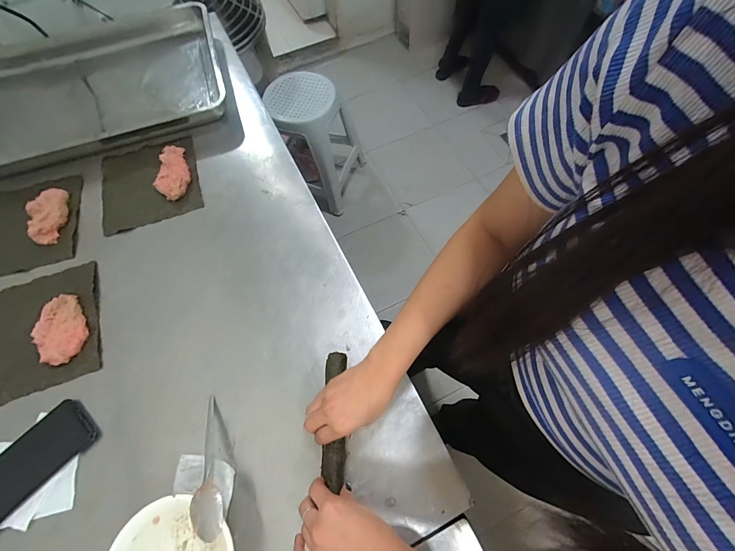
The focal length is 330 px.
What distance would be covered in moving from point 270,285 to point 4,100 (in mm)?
939

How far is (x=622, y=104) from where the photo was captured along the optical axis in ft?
0.537

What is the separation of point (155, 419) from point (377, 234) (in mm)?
1145

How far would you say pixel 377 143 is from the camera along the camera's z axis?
1596 millimetres

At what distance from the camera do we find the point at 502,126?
1.670 m

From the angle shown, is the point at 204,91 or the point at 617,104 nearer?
the point at 617,104

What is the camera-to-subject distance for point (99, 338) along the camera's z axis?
51.1 centimetres

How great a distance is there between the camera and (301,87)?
1.216 meters

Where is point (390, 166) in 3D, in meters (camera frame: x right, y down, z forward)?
(0.112, -0.527, 1.605)

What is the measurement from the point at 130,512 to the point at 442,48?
253.8cm

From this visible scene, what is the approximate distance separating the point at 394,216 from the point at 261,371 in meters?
1.132

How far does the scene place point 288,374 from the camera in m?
0.490

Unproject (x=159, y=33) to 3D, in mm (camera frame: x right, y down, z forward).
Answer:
(-517, -604, 824)

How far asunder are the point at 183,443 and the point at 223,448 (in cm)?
5.4

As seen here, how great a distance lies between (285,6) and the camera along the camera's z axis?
6.661 ft

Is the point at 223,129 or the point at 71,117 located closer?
the point at 223,129

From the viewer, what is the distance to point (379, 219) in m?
1.497

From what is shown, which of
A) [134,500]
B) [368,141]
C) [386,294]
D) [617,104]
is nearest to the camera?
[617,104]

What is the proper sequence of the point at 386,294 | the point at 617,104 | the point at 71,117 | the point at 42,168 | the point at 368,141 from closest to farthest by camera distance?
the point at 617,104 < the point at 42,168 < the point at 71,117 < the point at 386,294 < the point at 368,141

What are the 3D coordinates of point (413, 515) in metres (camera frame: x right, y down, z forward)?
(0.056, 0.291, 0.401)

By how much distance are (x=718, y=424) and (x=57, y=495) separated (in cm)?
65.6

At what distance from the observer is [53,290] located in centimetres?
55.0
